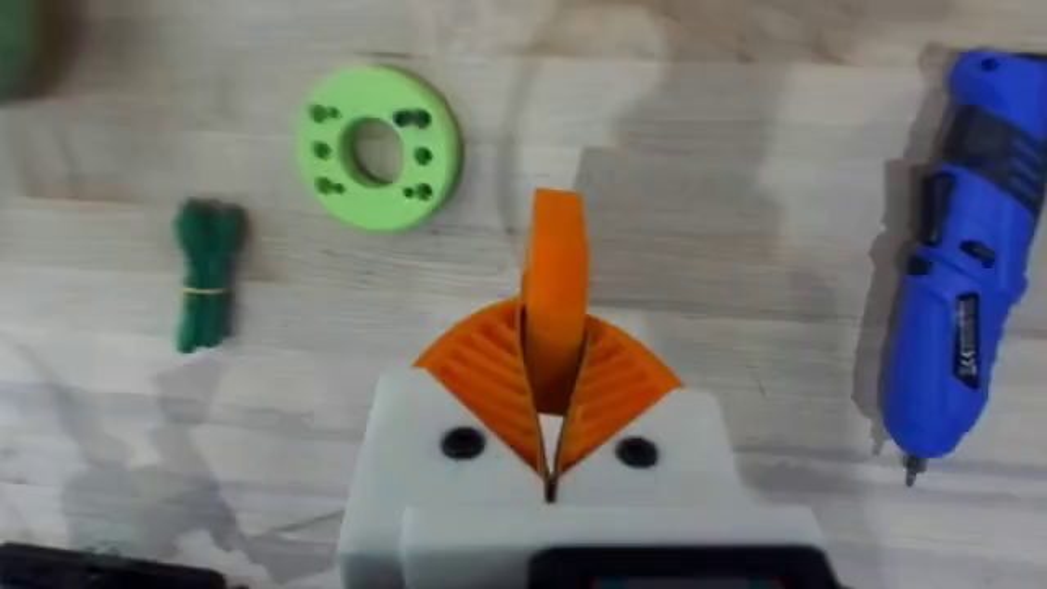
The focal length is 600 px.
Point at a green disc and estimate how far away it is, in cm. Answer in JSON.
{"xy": [365, 92], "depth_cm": 31.4}
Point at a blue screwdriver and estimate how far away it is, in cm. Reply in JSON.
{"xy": [987, 180], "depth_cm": 27.5}
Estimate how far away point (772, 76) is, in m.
0.305
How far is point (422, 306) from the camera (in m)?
0.374
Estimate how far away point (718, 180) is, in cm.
32.6
